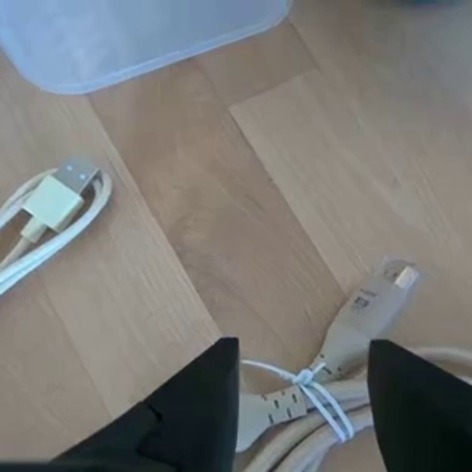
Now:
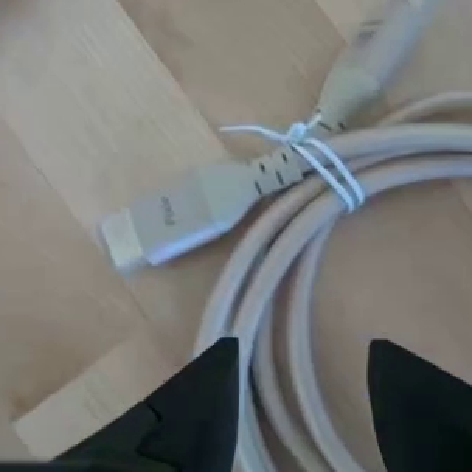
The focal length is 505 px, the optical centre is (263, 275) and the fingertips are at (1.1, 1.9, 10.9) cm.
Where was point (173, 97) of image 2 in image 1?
[205, 327]
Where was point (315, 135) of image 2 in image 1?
[318, 380]
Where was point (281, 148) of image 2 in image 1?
[292, 388]
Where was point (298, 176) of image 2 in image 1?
[303, 412]
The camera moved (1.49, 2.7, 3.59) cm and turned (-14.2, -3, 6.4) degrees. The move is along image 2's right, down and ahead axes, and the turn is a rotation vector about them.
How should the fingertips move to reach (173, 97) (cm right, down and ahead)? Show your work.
Match in image 1: (205, 327)
Lens distortion: small
Without the rotation = (205, 327) rotated by (14.2, 3, -6.4) degrees = (231, 206)
Disparity in y = 206 − 97 = 109 px
Pixels from centre = 206 − 275 = -69 px
Depth = (focal length × move down − pixels from centre × move ahead) ÷ disparity = (505 × 2.7 − (-69) × 3.59) ÷ 109 = (1363.5 − (-247.71)) ÷ 109 = 1611.21 ÷ 109 = 14.8 cm
Right of the camera = (x − centre x) × depth ÷ focal length = (173 − 263) × 14.8 ÷ 505 = -2.6 cm
Down from the camera = (y − centre y) × depth ÷ focal length = (97 − 275) × 14.8 ÷ 505 = -5.2 cm
From the fingertips = (right, down, depth) − fingertips = (-2.6, -5.2, 14.8) − (1.1, 1.9, 10.9) = (-3.7, -7.1, 3.9) cm
Is that point where the fingertips would close? no
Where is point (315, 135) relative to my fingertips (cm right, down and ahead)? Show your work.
Match in image 1: (318, 380)
Lens distortion: small
Without the rotation = (318, 380) rotated by (14.2, 3, -6.4) degrees = (348, 246)
Disparity in y = 246 − 135 = 111 px
Pixels from centre = 246 − 275 = -29 px
Depth = (focal length × move down − pixels from centre × move ahead) ÷ disparity = (505 × 2.7 − (-29) × 3.59) ÷ 111 = (1363.5 − (-104.11)) ÷ 111 = 1467.61 ÷ 111 = 13.2 cm
Right of the camera = (x − centre x) × depth ÷ focal length = (315 − 263) × 13.2 ÷ 505 = 1.4 cm
Down from the camera = (y − centre y) × depth ÷ focal length = (135 − 275) × 13.2 ÷ 505 = -3.7 cm
From the fingertips = (right, down, depth) − fingertips = (1.4, -3.7, 13.2) − (1.1, 1.9, 10.9) = (0.3, -5.6, 2.3) cm
Is that point where the fingertips would close? no
